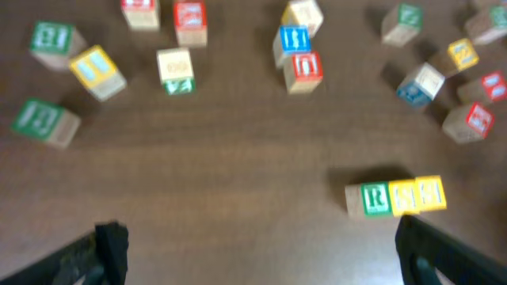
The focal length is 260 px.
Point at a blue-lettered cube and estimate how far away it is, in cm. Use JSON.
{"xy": [291, 43], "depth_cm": 26.8}
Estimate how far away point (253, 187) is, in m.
0.261
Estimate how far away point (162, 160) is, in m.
0.252
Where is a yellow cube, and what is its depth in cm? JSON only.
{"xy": [404, 195], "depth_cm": 25.3}
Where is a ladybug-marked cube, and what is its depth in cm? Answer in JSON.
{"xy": [59, 43], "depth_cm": 22.9}
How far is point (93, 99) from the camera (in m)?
0.253
